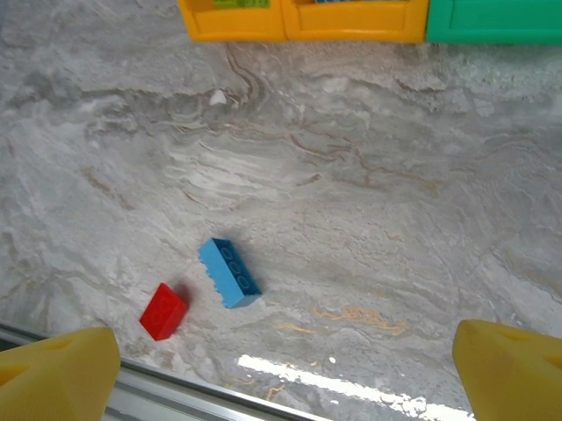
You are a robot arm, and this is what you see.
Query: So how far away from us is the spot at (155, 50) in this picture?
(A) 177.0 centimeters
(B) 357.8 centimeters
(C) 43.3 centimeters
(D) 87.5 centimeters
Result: (C) 43.3 centimeters
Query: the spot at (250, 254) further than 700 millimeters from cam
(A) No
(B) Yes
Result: (A) No
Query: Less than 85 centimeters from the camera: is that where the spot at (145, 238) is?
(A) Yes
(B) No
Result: (A) Yes
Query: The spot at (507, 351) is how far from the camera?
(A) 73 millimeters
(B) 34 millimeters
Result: (A) 73 millimeters
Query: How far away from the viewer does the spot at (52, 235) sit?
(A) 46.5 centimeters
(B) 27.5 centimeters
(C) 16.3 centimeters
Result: (A) 46.5 centimeters
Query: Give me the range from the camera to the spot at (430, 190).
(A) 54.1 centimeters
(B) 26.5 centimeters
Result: (B) 26.5 centimeters
